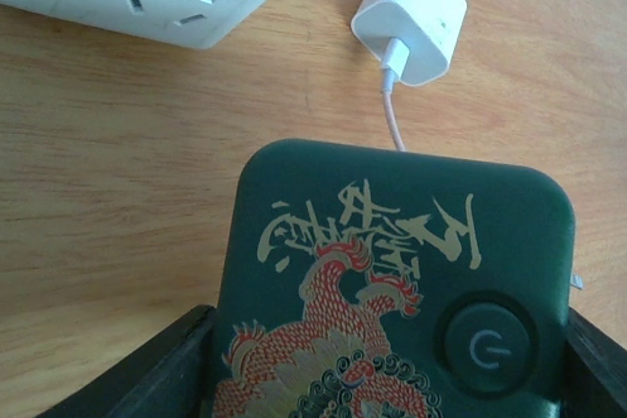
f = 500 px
After a horizontal flip of this frame, like a selfie preview, where would the white charger plug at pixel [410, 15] appear: left or right?
Answer:
left
If the robot grabbed at the view's centre and missed the white charger plug, which way should the next attempt move, right or left?
Answer:
right
Assuming the white charger plug and the dark green dragon-print cube socket were identical in real size, which would cover fewer pixels, the white charger plug or the dark green dragon-print cube socket?
Answer:
the white charger plug
A rangefinder aimed at the dark green dragon-print cube socket accidentally measured the white charger plug instead. Is the resulting reading for the dark green dragon-print cube socket too low or too high?
Answer:
too high
